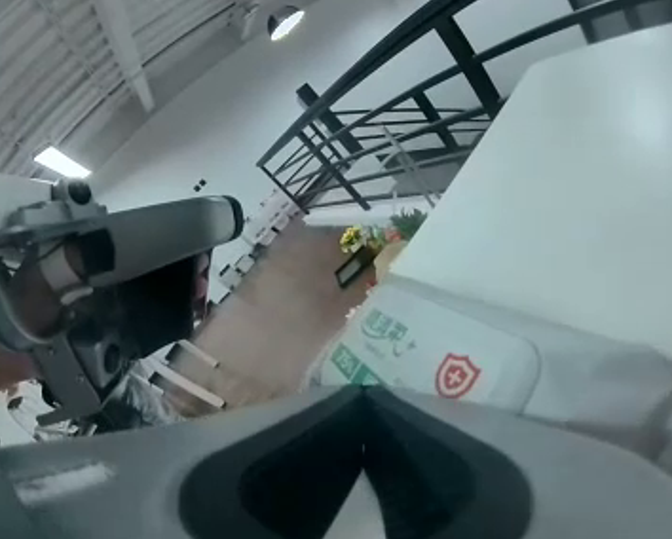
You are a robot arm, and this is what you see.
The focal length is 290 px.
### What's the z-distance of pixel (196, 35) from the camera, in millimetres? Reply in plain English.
Pixel (196, 35) is at a depth of 3123 millimetres.

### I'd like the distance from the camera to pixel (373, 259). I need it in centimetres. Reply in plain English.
Measured from the camera, pixel (373, 259) is 193.6 centimetres away.

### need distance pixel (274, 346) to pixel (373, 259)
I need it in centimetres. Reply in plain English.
Pixel (274, 346) and pixel (373, 259) are 102.6 centimetres apart.

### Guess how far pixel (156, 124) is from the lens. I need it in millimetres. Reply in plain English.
The camera is separated from pixel (156, 124) by 3541 millimetres.

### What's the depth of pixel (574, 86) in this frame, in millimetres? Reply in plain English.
The camera is separated from pixel (574, 86) by 241 millimetres.

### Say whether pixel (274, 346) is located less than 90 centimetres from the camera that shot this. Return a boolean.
false

